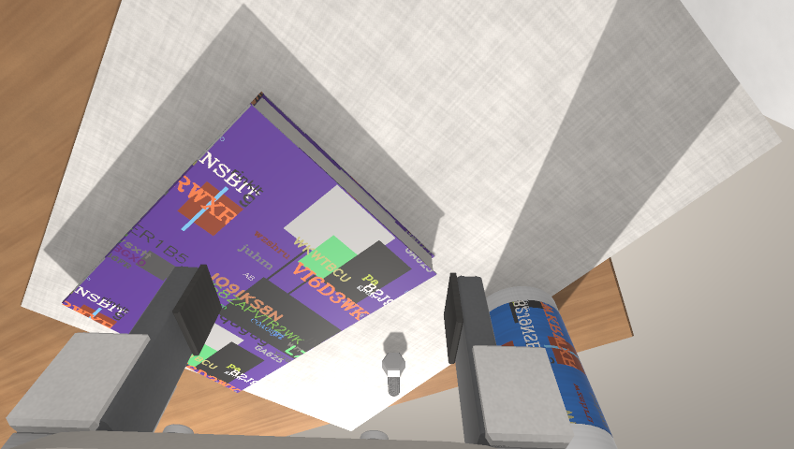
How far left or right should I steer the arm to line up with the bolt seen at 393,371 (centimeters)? 1.6 cm right.
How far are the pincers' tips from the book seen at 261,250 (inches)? roughly 6.3 in
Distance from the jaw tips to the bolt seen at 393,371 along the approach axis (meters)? Around 0.115 m forward.
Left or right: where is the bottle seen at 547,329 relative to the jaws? Right, judging by the image.
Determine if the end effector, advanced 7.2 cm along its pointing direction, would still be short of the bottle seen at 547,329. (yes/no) Yes.
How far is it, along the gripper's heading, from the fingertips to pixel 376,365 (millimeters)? 133 mm from the fingertips.
